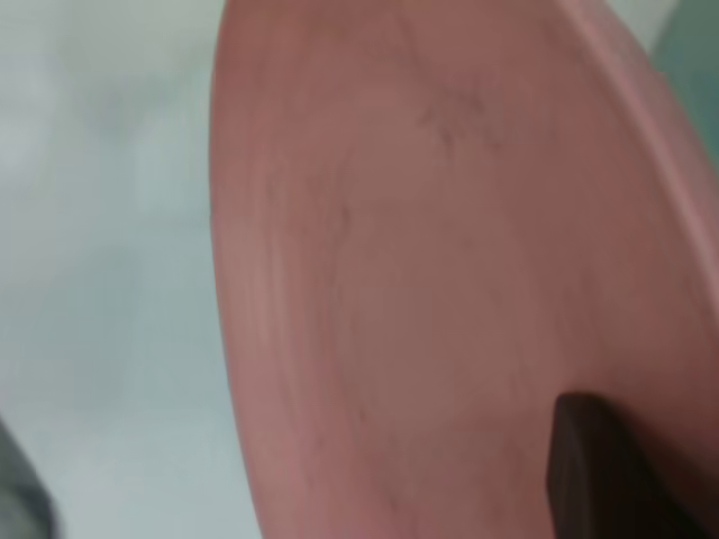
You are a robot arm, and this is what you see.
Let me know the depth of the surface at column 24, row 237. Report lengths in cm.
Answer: Approximately 34.3 centimetres
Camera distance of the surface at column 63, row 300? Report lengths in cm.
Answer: Approximately 33.4 centimetres
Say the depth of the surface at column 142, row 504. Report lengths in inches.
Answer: Approximately 12.1 inches
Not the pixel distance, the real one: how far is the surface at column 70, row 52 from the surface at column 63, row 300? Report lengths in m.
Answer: Approximately 0.138 metres
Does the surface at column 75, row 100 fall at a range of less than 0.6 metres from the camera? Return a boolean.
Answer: True
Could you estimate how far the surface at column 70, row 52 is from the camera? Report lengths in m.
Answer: Approximately 0.371 metres
